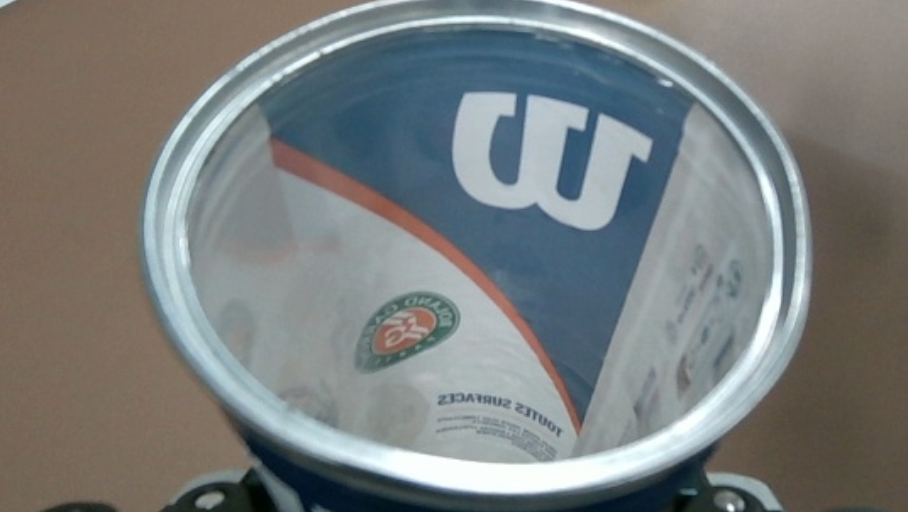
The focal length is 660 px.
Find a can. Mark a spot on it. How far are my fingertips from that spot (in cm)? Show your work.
Where the fingertips would meet: pixel (487, 452), depth: about 16.4 cm
Can: pixel (476, 239), depth: about 16.0 cm
Ahead = object depth - fingertip depth = 16.0 - 16.4 = -0.4 cm
Right of the fingertips: about -0.2 cm
Down from the fingertips: about -5.4 cm
Straight-line distance = sqrt(ahead^2 + right^2 + down^2) = sqrt((-0.4)^2 + (-0.2)^2 + (-5.4)^2) = 5.4 cm
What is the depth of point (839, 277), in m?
0.325
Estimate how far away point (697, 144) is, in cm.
12.8
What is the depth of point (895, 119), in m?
0.407
